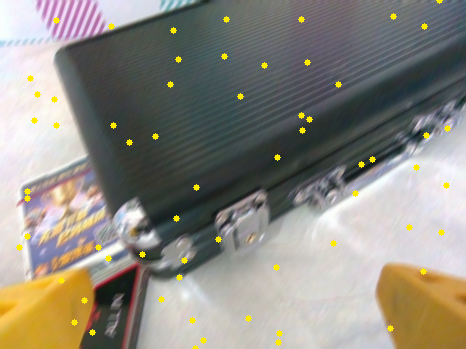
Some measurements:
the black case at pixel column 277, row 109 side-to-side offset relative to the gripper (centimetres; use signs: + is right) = +2.2
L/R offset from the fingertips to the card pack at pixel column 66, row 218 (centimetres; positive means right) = -10.5
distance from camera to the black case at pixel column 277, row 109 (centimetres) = 14.7
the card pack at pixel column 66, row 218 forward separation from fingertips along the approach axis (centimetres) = 8.0
